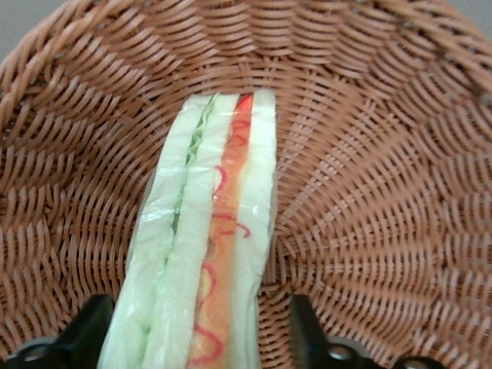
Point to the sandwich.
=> (200, 269)
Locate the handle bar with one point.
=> Handle bar not found
